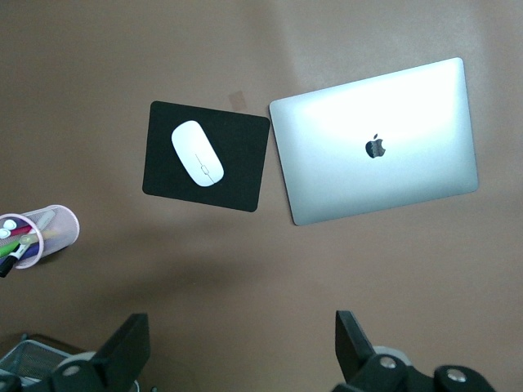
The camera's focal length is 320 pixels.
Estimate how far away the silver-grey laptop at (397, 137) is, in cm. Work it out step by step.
True size ~ 30.1 cm
Edge pixels: (281, 162), (470, 123)
Apparent size = sqrt((470 - 281)**2 + (162 - 123)**2) = 193 px
Distance from the camera = focal length * true size / apparent size = 320 * 30.1 / 193 = 49.9 cm
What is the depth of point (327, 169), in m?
0.52
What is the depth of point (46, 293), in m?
0.61
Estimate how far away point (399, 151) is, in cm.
50.5
